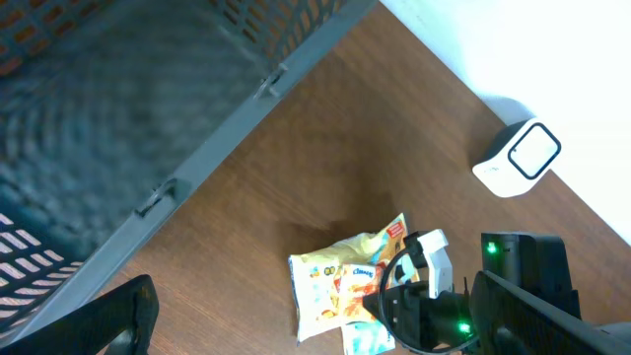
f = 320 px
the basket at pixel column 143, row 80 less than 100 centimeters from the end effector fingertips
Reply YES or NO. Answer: YES
